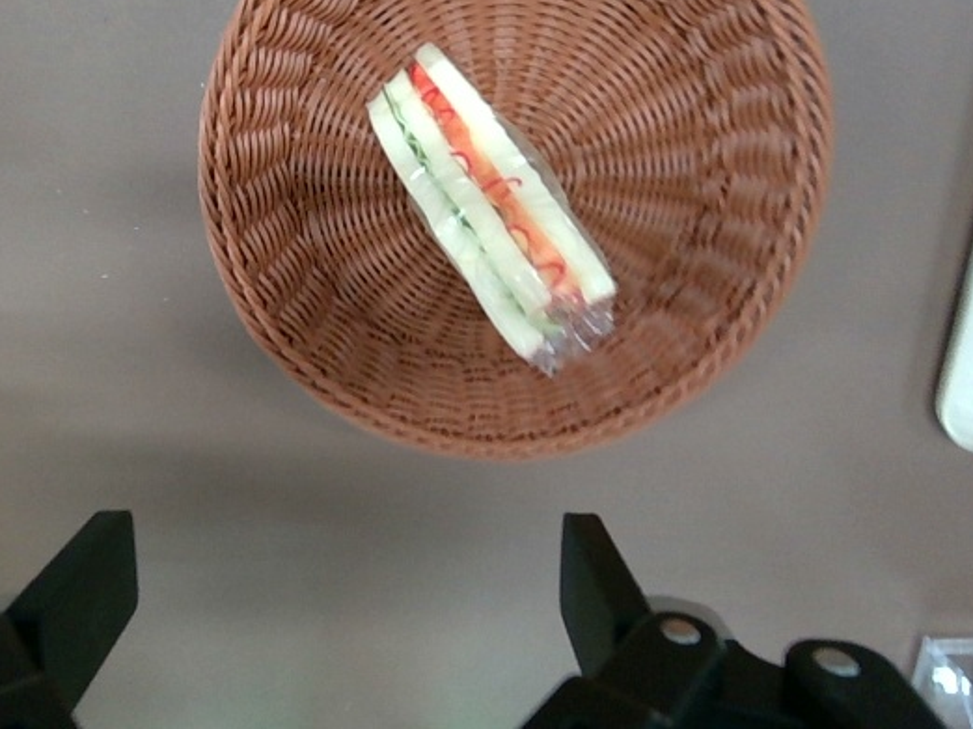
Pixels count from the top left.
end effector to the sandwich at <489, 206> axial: 14.6 cm
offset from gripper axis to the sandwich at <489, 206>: Right by 4.6 cm, up by 6.4 cm
